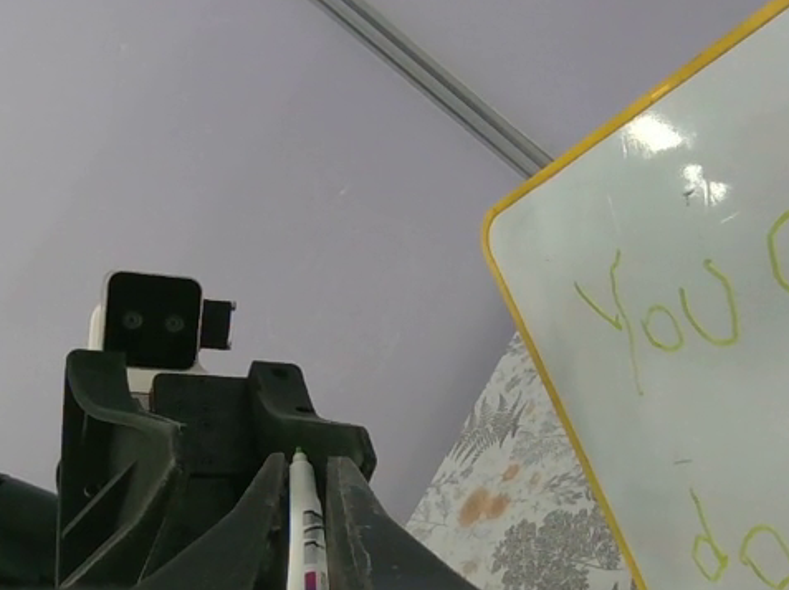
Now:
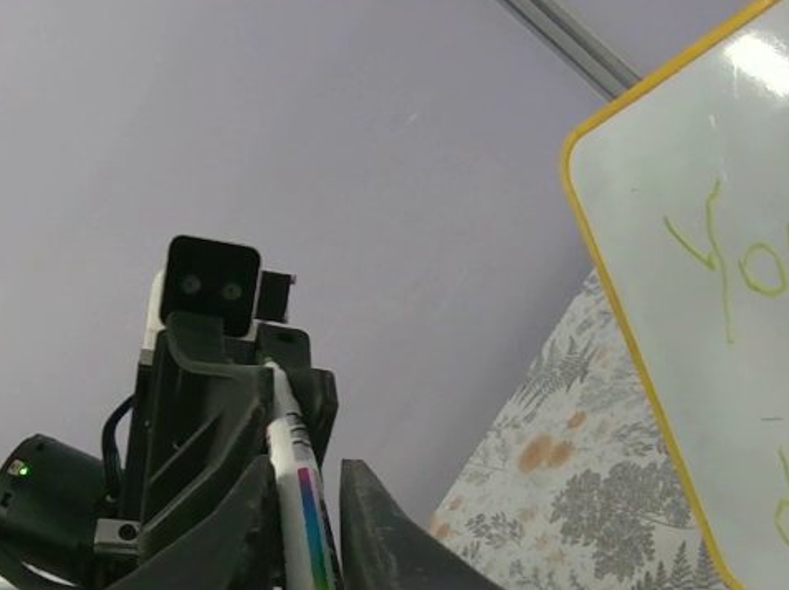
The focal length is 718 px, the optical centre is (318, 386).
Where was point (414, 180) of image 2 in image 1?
[346, 251]
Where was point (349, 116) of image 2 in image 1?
[282, 192]
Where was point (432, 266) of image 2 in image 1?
[366, 331]
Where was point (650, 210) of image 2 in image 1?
[563, 278]
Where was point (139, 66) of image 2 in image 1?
[78, 147]
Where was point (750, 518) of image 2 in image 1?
[671, 554]
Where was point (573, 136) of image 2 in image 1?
[490, 213]
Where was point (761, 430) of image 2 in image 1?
[674, 472]
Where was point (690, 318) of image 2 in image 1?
[604, 373]
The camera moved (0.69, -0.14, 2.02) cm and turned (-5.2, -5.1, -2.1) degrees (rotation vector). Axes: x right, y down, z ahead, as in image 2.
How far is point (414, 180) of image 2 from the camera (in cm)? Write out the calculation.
Match in image 1: (346, 251)
Lens distortion: small
With the camera's turn undone = (346, 251) rotated by (5.2, 5.1, 2.1) degrees = (418, 183)
Parallax in x = 418 - 414 = 4 px, too small to triangulate
Depth by eye ≈ 83.8 cm
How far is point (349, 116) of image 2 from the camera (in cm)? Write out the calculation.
Match in image 1: (282, 192)
Lens distortion: small
With the camera's turn undone = (282, 192) rotated by (5.2, 5.1, 2.1) degrees = (354, 120)
Parallax in x = 354 - 349 = 5 px, too small to triangulate
Depth by eye ≈ 81.9 cm
